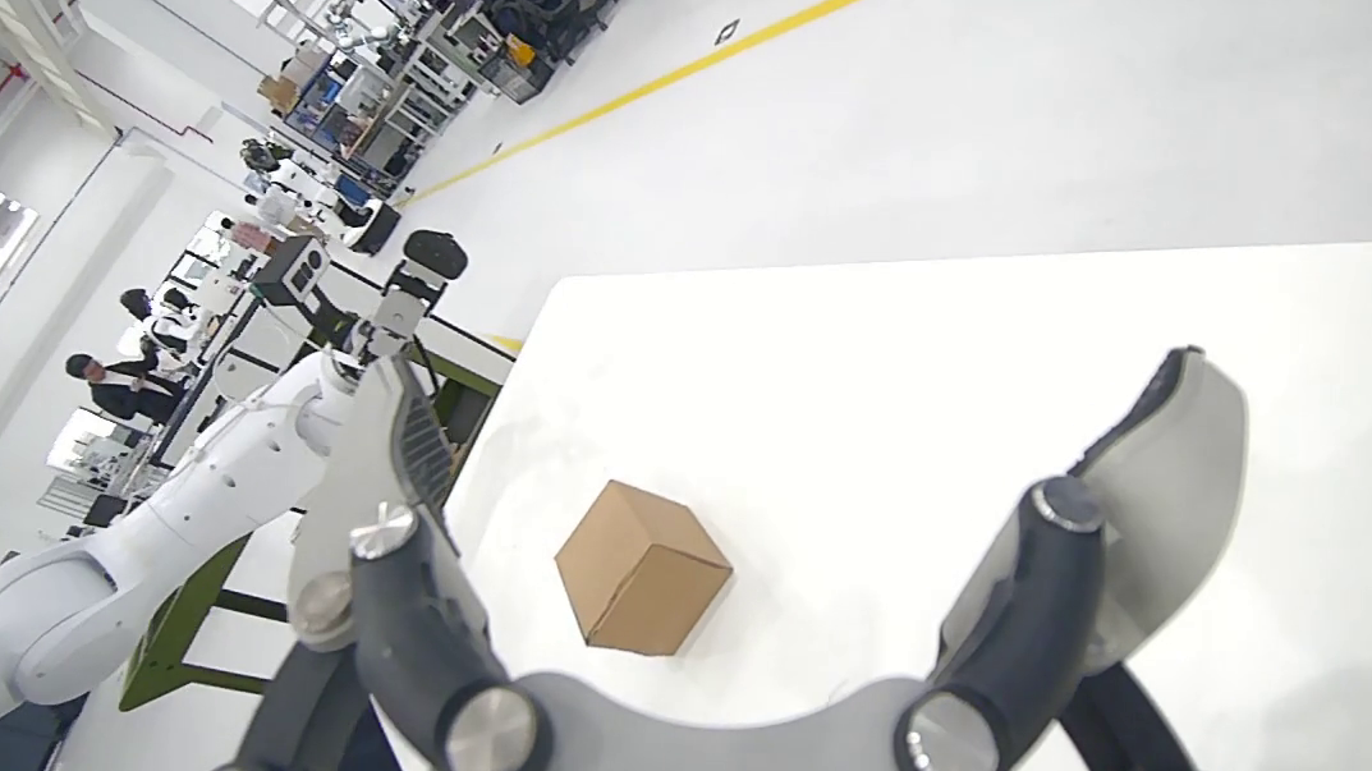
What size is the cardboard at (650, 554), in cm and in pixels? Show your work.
Real span ≈ 11.8 cm
Edge pixels: (587, 643), (685, 507)
Span in the image = √((685 − 587)² + (643 − 507)²) = 168 px
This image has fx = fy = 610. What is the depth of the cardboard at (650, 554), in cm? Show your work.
Depth = focal length × real span / span in the image = 610 × 11.8 / 168 = 42.8 cm
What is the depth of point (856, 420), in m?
0.44
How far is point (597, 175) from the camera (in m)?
2.79
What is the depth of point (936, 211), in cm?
135.6
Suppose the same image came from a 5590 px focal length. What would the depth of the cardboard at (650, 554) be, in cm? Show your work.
Depth = focal length × real span / span in the image = 5590 × 11.8 / 168 = 392.6 cm
